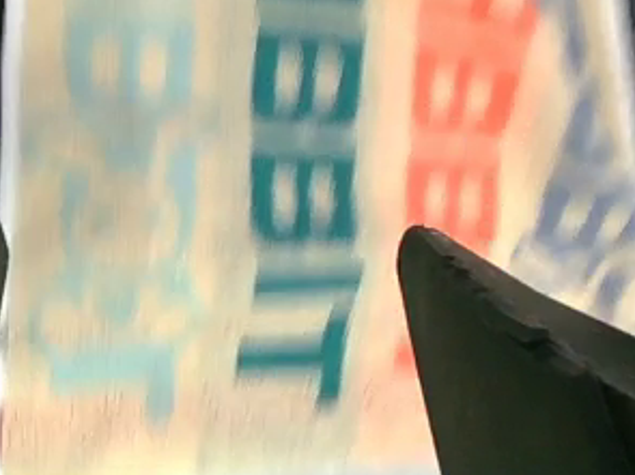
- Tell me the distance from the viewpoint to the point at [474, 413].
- About 11.7 cm
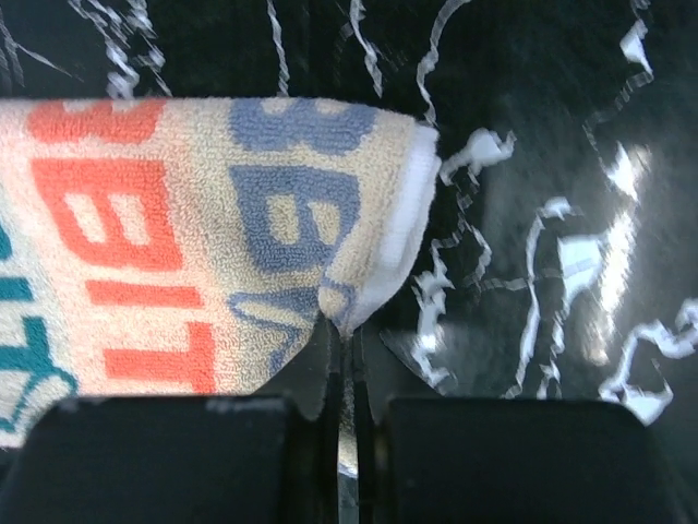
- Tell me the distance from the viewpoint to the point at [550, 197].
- About 13.2 cm
